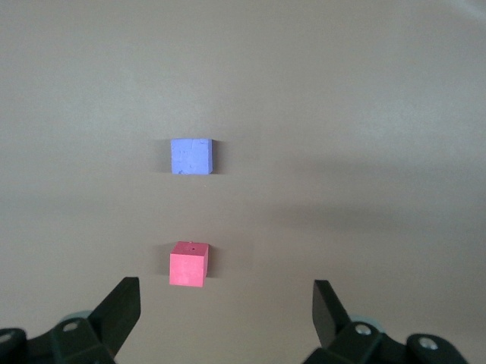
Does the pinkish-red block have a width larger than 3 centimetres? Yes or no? yes
